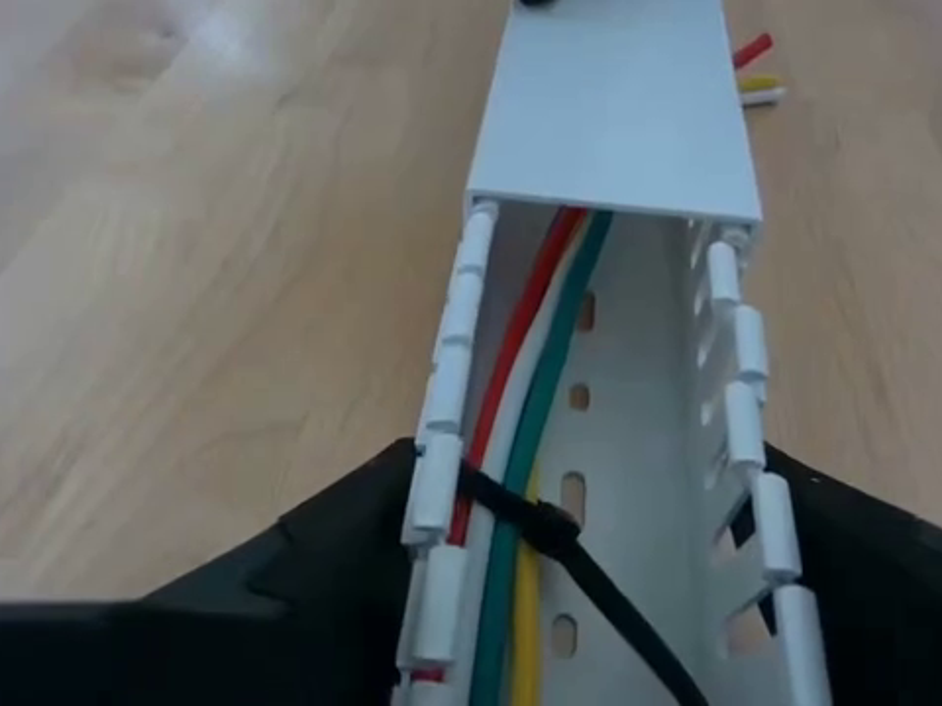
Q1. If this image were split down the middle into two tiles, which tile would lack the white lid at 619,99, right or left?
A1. Left

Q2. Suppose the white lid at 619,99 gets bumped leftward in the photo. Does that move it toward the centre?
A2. Yes

